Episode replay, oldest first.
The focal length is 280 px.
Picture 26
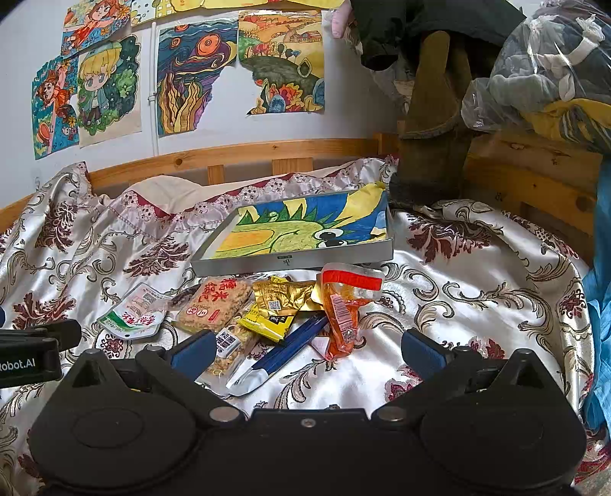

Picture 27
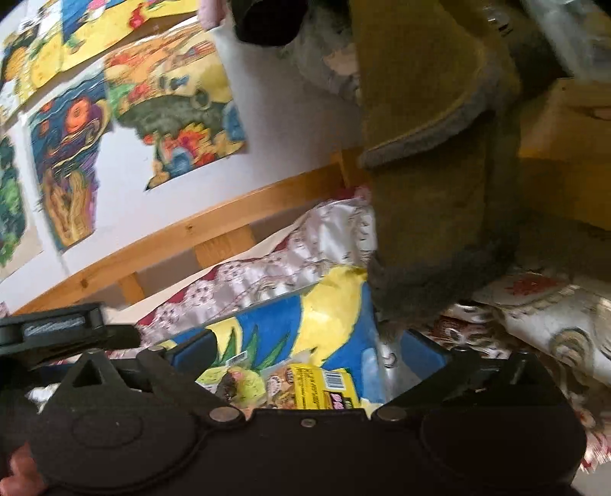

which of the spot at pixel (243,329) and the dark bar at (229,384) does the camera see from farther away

the spot at pixel (243,329)

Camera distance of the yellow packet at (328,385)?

22.1 cm

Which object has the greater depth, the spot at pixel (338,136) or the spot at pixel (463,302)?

the spot at pixel (338,136)

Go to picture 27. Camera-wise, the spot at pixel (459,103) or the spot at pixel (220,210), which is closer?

the spot at pixel (459,103)

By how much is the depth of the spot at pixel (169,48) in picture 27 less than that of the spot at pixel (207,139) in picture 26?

34.2 cm

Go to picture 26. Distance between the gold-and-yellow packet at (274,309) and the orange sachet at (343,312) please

8.1 cm

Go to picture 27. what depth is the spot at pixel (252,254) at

49.1 cm

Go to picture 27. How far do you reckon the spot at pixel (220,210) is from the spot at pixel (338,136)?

29.6 cm

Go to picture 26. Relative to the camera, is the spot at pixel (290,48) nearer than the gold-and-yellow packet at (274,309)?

no

